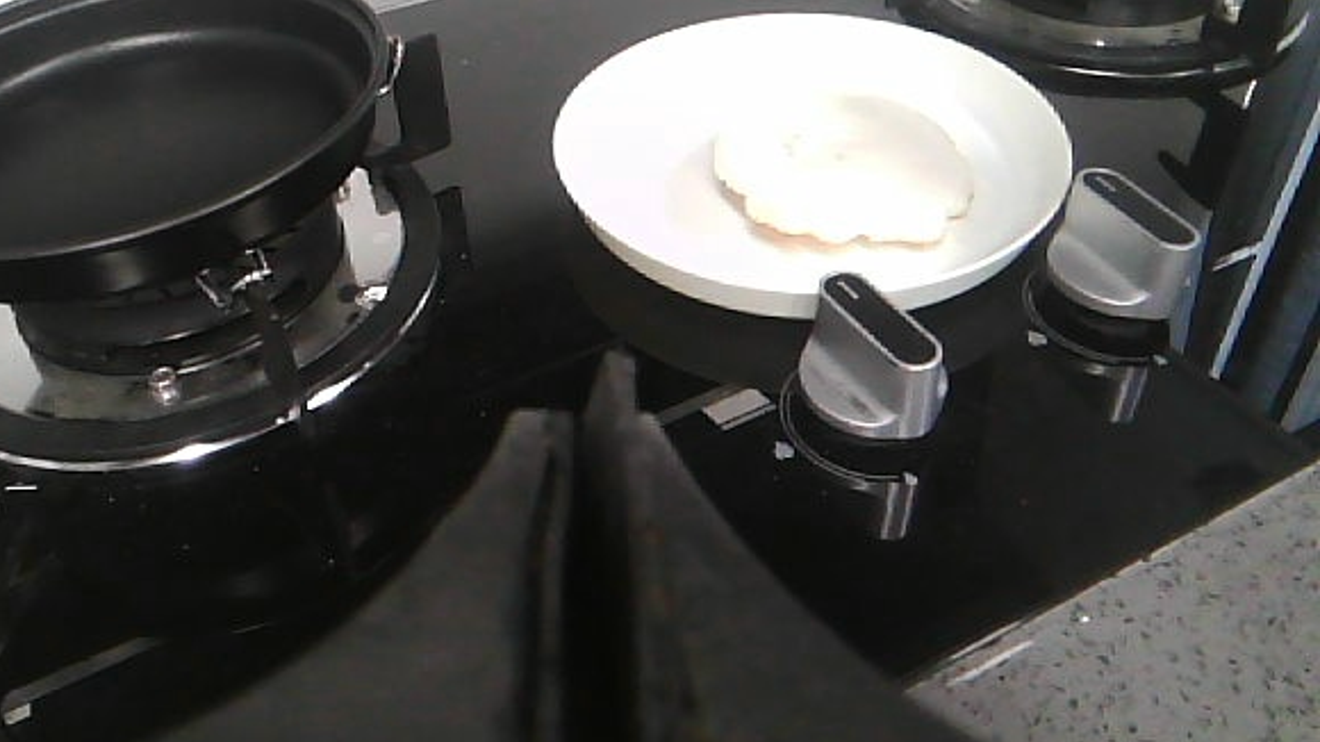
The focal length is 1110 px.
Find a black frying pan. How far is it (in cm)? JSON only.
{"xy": [103, 135], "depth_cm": 36.7}
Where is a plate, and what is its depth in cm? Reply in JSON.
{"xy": [640, 124], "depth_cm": 43.8}
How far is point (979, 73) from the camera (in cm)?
43.8
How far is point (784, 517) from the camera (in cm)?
30.4
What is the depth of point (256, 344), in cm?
35.2
